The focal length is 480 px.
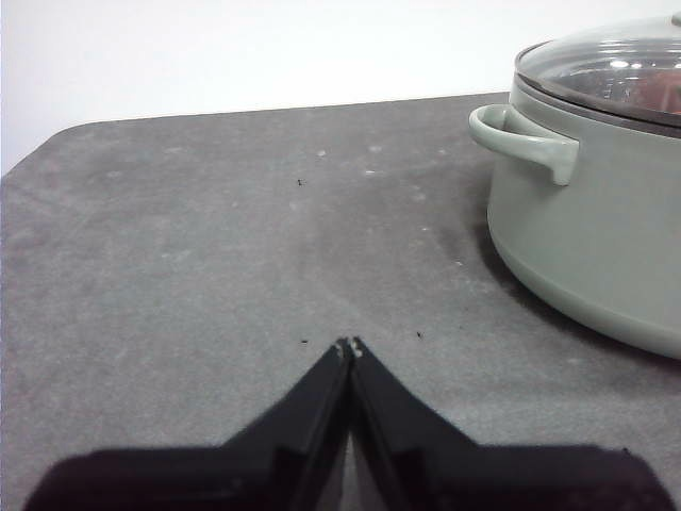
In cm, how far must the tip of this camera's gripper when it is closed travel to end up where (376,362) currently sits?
2.1

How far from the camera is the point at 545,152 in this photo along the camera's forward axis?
0.819 ft

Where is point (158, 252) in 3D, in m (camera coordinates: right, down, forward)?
(-0.158, -0.003, 0.403)

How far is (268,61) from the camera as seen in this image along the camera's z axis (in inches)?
27.75

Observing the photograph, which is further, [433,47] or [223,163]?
[433,47]

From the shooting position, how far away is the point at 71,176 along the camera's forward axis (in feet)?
1.80

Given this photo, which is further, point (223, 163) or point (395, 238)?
point (223, 163)

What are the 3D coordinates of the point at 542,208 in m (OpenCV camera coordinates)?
(0.111, -0.027, 0.278)

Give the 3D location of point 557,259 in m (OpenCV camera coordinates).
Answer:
(0.120, 0.002, 0.278)

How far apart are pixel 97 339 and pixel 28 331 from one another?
0.172ft

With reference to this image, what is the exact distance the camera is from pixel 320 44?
70.0 cm

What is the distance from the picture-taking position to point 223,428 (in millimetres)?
255

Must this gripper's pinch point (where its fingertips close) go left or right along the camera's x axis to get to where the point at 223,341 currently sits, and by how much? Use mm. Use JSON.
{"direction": "left", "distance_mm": 80}

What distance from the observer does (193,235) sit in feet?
1.39

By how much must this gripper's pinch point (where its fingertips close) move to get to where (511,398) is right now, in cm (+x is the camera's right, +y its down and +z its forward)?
(8.9, 5.1, 13.1)

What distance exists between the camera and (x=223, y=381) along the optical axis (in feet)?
0.92

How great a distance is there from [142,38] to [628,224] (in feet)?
2.19

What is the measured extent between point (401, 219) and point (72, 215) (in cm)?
31.4

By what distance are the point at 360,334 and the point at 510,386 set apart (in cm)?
9.5

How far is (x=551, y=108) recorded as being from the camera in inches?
10.16

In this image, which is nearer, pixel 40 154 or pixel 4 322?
pixel 4 322

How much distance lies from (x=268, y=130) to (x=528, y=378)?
498 millimetres

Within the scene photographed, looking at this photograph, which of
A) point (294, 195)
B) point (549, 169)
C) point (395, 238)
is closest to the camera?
point (549, 169)

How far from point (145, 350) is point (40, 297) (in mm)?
115

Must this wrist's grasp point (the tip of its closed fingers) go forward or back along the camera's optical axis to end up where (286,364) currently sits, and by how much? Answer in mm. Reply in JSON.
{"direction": "forward", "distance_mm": 158}

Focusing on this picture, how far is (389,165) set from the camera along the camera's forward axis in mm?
540

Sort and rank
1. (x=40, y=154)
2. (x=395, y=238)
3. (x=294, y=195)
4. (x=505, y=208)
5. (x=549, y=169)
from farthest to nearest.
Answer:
(x=40, y=154) → (x=294, y=195) → (x=395, y=238) → (x=505, y=208) → (x=549, y=169)
